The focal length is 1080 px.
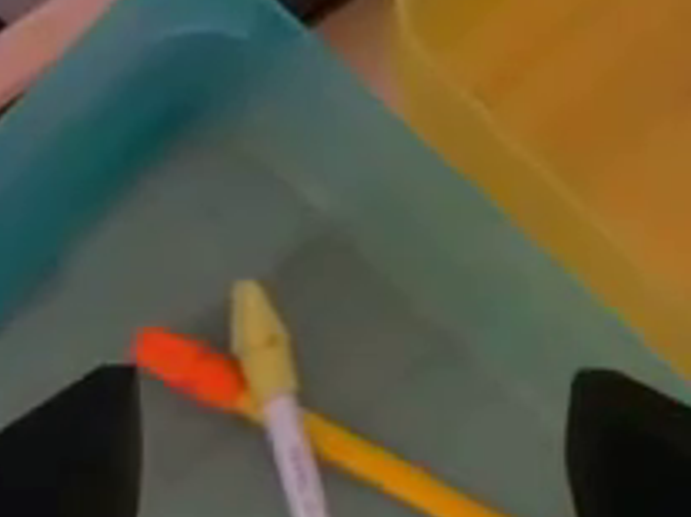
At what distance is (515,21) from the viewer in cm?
24.2

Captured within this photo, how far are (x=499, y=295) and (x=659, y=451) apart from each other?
0.114 metres

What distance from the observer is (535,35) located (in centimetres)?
24.2

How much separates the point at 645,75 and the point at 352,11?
0.067 metres

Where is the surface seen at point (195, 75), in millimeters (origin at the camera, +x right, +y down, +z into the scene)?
(-29, -35, 204)

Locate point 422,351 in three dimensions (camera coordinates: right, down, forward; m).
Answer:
(0.016, 0.019, 0.228)

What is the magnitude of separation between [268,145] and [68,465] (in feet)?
0.500

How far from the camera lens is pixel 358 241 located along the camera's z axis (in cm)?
22.9

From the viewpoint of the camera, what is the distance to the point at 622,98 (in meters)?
0.241

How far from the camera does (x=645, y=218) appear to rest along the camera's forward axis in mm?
238

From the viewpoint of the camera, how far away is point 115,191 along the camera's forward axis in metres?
0.224

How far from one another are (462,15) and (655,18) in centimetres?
4.4

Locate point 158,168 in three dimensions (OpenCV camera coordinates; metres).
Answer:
(-0.040, -0.019, 0.226)

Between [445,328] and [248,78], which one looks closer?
[248,78]

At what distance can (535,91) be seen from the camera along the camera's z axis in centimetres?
24.0

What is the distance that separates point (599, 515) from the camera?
0.101 meters

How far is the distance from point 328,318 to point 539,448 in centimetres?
5.1

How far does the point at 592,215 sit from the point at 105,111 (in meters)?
0.106

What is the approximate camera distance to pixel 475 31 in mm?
240
